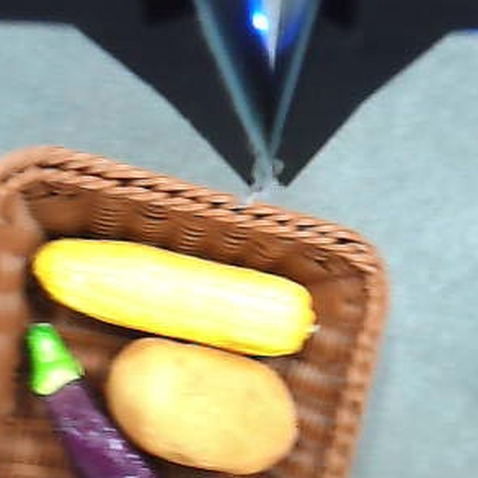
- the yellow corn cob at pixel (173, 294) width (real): 3.8 cm
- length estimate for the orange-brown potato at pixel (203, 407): 9.2 cm
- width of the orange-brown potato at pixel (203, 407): 5.3 cm
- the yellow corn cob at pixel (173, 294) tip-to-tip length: 13.4 cm
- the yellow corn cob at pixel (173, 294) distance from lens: 33.2 cm
